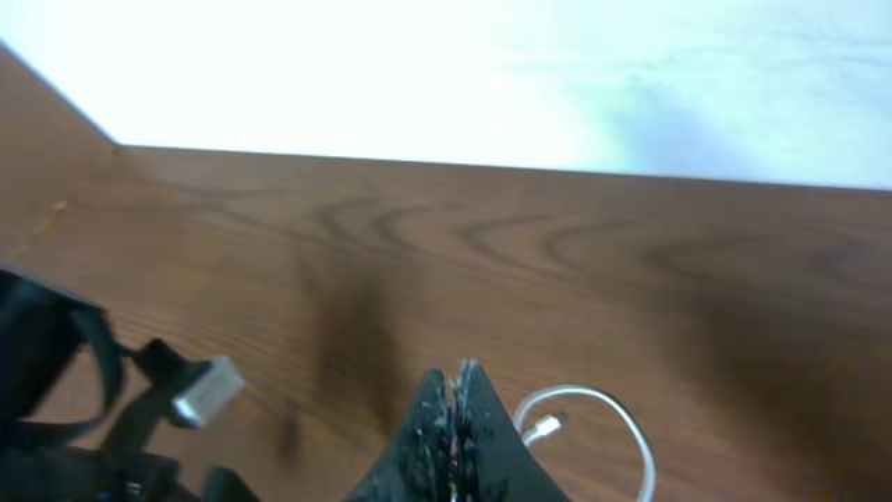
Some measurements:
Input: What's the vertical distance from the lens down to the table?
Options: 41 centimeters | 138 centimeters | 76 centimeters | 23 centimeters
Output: 41 centimeters
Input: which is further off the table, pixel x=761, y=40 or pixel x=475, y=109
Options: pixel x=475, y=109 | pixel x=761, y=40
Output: pixel x=761, y=40
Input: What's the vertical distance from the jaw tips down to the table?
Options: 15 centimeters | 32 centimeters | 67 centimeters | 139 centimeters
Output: 32 centimeters
